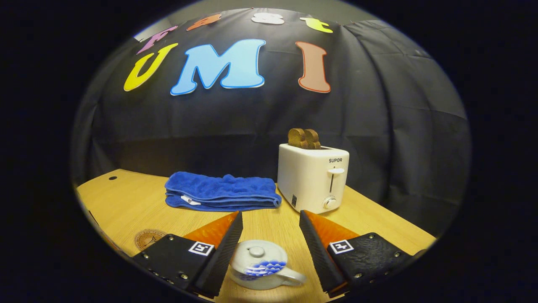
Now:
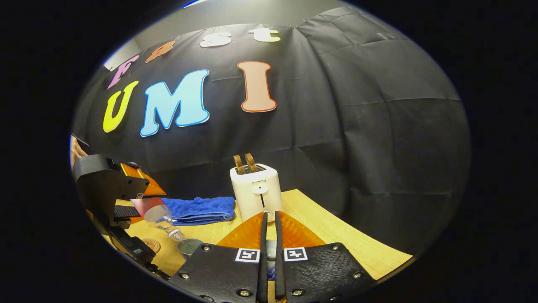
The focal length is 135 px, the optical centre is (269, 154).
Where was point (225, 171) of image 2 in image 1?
[270, 146]
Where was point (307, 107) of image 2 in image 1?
[359, 99]
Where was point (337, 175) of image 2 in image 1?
[378, 171]
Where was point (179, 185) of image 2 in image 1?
[207, 158]
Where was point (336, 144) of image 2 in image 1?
[383, 140]
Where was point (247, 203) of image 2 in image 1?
[315, 185]
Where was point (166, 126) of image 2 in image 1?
[207, 85]
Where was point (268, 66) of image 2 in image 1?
[324, 52]
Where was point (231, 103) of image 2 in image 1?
[286, 76]
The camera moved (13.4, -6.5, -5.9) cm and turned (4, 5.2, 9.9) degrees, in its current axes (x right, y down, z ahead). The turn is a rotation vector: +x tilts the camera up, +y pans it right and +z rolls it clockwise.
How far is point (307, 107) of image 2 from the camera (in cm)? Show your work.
In image 1: (359, 99)
Lens distortion: too large to triangulate
Depth by eye ≈ 57.2 cm
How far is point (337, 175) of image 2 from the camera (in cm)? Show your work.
In image 1: (378, 171)
Lens distortion: too large to triangulate
Depth by eye ≈ 51.5 cm
